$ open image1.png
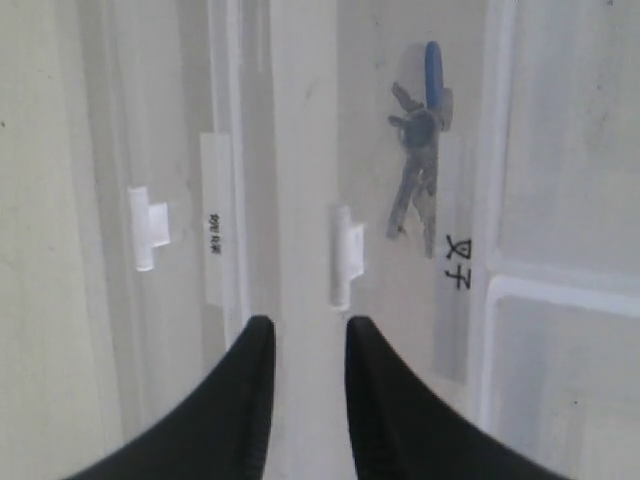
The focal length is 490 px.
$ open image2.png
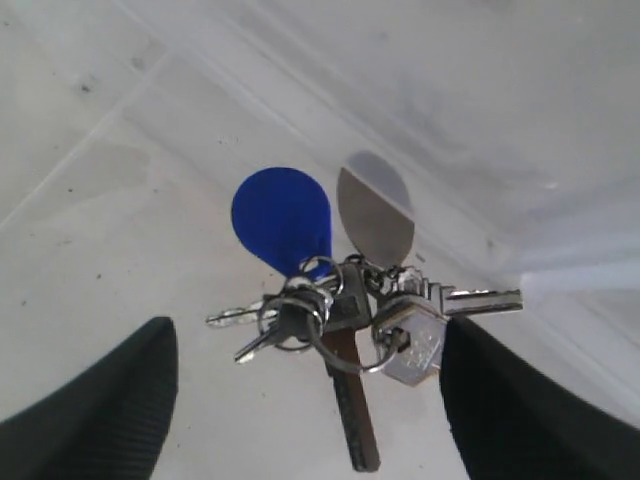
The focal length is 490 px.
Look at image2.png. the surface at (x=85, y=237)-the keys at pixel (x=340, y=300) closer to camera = keys at pixel (x=340, y=300)
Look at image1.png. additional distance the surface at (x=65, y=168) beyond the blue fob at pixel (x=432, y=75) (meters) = 0.033
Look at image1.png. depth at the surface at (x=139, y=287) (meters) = 0.202
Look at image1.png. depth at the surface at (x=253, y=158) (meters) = 0.174
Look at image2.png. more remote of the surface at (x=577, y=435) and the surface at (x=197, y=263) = surface at (x=197, y=263)
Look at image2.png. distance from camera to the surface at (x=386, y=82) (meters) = 0.271
